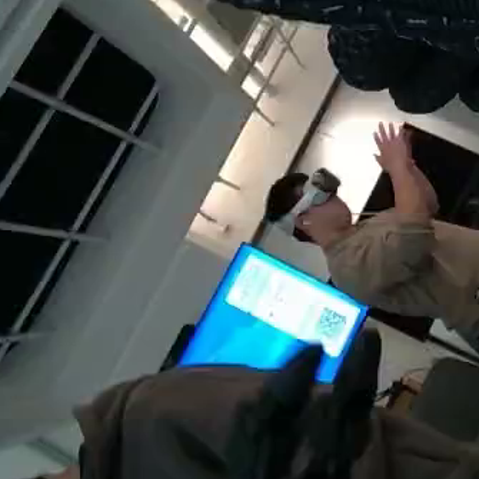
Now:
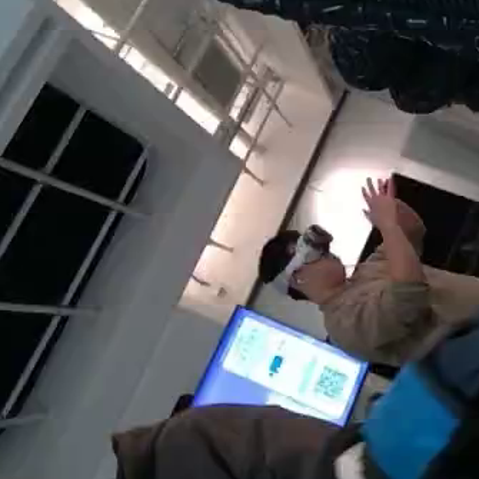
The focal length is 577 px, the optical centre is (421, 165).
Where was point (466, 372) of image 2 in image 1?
moved
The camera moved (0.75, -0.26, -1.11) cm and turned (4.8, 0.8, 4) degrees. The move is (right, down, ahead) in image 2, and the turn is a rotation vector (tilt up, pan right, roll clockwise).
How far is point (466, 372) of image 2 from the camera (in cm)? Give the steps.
In image 1: it moved, so can't triangulate
Depth ≈ 20.7 cm
